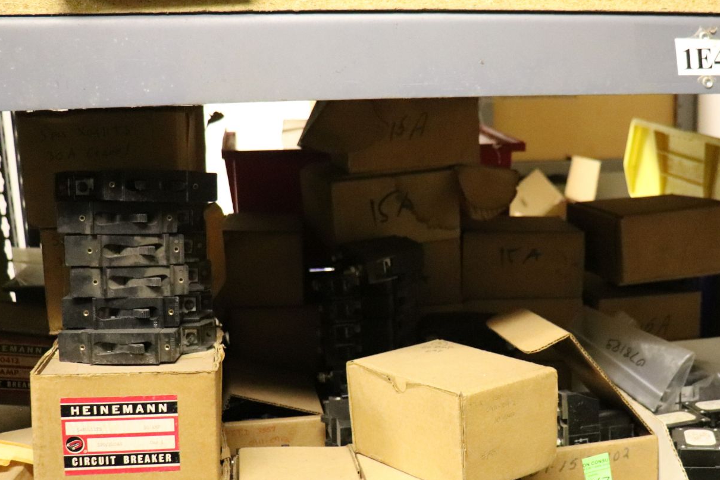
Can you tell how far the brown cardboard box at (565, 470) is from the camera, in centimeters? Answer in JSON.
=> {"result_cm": 137.9}
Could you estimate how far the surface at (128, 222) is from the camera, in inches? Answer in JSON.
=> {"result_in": 49.0}
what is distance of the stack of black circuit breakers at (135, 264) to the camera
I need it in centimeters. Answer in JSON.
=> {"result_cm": 125.3}
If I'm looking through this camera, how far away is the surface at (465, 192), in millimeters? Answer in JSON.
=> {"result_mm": 1677}
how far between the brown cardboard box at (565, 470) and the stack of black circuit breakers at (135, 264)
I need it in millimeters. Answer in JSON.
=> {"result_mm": 466}
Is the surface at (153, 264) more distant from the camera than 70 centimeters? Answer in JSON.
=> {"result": true}
